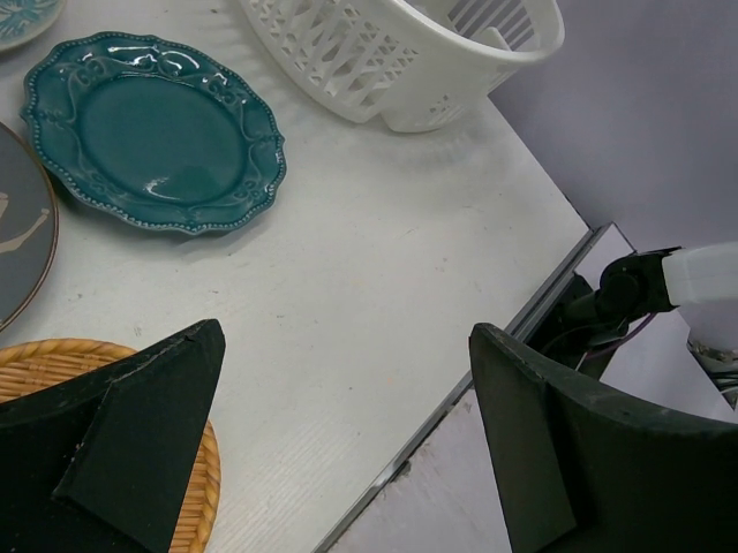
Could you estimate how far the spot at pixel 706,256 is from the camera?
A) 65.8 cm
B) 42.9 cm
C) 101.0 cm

B

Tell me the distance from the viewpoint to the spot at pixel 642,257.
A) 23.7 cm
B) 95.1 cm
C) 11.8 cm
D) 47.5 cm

D

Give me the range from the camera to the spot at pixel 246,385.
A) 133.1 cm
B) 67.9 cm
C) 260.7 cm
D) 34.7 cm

D

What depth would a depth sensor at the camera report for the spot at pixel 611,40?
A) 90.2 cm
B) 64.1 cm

B

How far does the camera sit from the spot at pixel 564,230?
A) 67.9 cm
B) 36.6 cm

A

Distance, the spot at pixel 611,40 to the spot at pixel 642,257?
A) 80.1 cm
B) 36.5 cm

B

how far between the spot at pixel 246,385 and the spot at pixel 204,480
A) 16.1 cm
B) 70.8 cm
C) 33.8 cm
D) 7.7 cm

D

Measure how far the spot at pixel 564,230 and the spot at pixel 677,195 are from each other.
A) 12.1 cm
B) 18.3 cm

B

